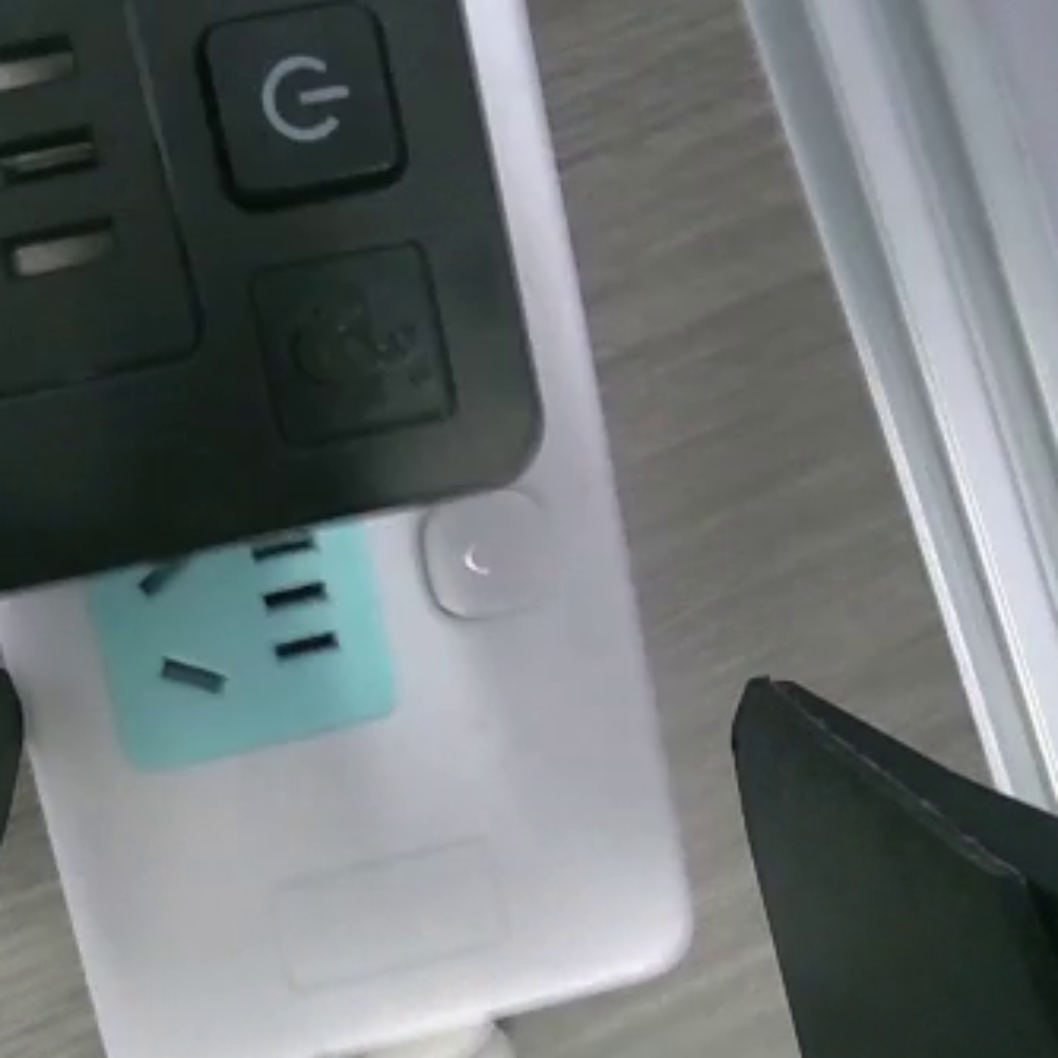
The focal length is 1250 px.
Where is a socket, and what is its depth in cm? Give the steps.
Pixel: (251, 647)
Opposite edges: (106, 680), (380, 618)
Size in the image = √((380 - 106)² + (680 - 618)²) = 281 px
Actual size ≈ 3.4 cm
Depth = focal length × actual size / size in the image = 1250 × 3.4 / 281 = 15.1 cm
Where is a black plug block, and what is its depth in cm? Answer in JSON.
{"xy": [55, 112], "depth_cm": 10.9}
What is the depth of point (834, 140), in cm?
19.0
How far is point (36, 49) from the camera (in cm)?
10.8
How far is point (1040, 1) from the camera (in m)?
0.183
